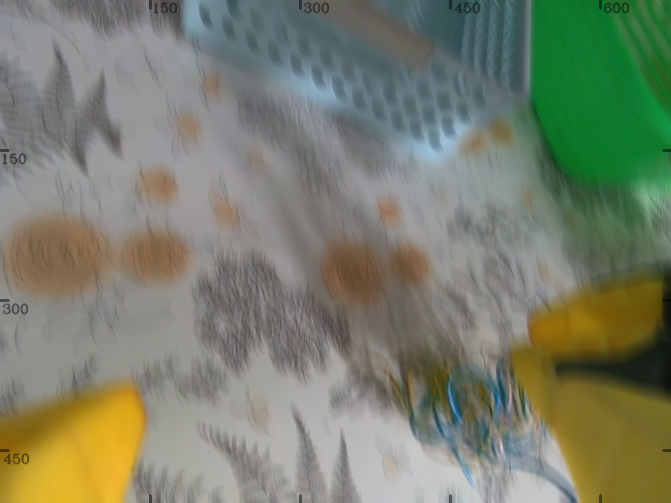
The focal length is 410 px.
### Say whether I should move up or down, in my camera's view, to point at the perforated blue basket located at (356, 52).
Up

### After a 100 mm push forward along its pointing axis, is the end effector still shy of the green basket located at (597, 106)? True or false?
True

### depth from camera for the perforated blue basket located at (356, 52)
Around 238 mm

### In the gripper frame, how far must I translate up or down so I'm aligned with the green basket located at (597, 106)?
Up by 37 mm

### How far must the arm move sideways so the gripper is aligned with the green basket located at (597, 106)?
Right by 195 mm

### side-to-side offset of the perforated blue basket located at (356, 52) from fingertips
Right by 8 mm

